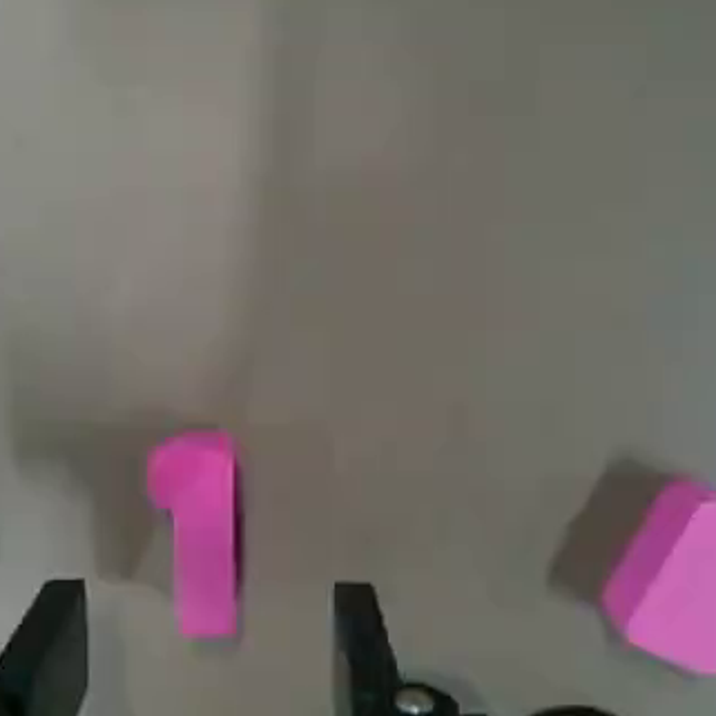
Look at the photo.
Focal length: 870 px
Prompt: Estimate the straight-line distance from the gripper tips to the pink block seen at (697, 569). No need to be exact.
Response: 9 cm.

